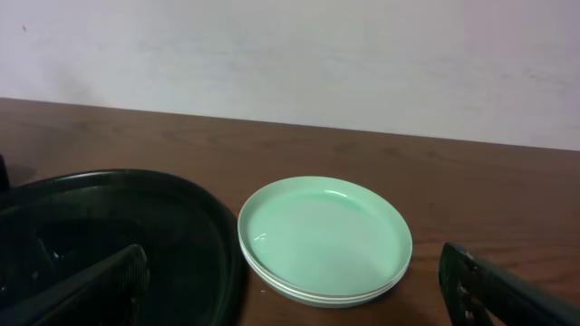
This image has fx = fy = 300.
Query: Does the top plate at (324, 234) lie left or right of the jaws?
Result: Right
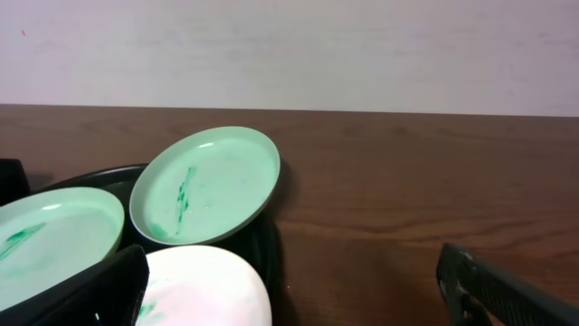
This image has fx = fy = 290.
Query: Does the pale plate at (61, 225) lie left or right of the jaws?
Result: Left
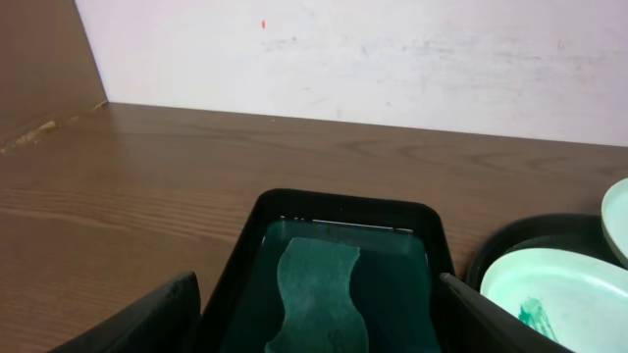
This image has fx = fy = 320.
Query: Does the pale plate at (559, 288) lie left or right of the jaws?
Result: Right
